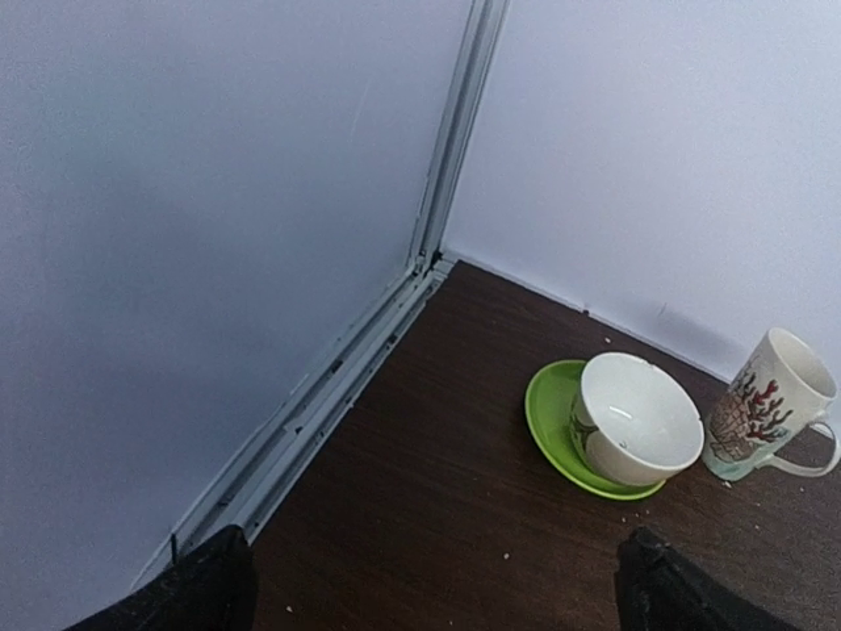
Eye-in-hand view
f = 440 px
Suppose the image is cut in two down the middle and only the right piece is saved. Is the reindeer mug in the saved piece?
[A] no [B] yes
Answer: [B]
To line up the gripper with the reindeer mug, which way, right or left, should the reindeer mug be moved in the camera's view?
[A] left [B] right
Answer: [A]
